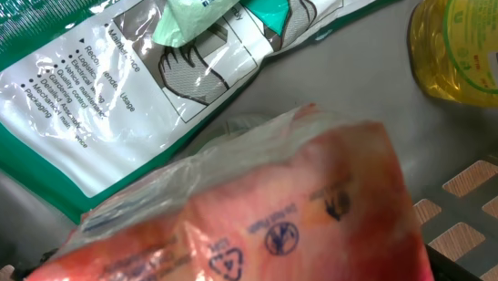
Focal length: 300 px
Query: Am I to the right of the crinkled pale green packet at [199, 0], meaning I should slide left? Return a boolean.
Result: true
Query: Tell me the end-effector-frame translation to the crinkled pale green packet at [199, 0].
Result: left by 0.8 in, up by 2.9 in, forward by 1.5 in
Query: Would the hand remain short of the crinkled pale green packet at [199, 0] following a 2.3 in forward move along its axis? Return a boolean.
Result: false
